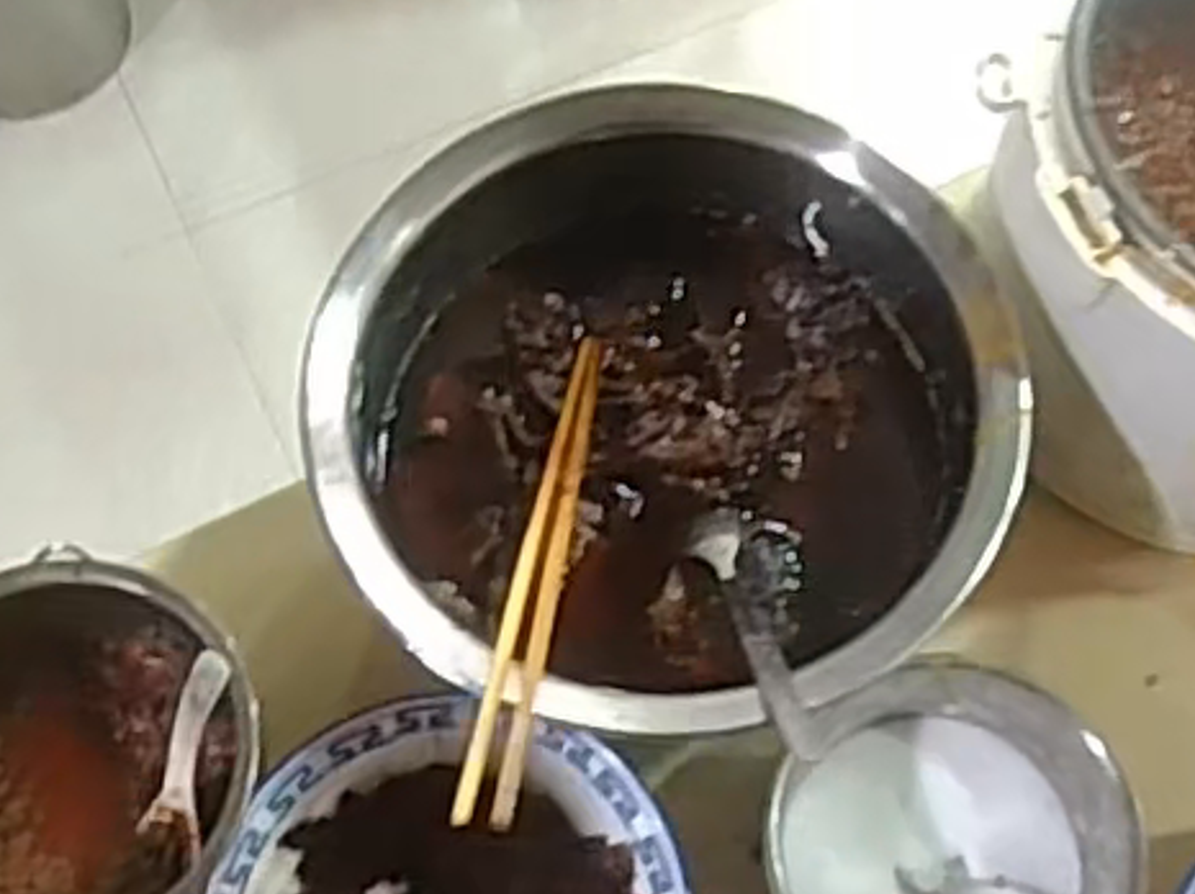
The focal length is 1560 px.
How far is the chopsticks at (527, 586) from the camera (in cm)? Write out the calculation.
Opposite edges: (585, 339), (473, 821)
Real size ~ 19.9 cm
Size in the image = sqrt((585 - 473)**2 + (821 - 339)**2) = 495 px
Distance from the camera = focal length * real size / size in the image = 1560 * 19.9 / 495 = 62.7 cm
